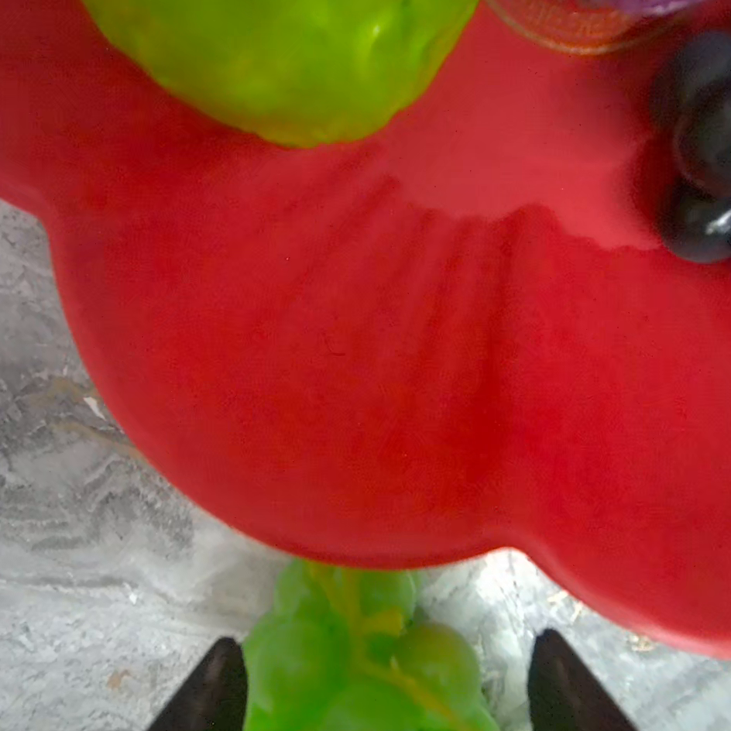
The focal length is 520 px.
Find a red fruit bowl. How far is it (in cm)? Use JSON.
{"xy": [398, 337], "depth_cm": 11.1}
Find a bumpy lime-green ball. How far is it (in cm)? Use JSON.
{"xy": [289, 1], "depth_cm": 6.3}
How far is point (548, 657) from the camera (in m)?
0.087
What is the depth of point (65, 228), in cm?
8.6
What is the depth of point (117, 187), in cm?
9.3
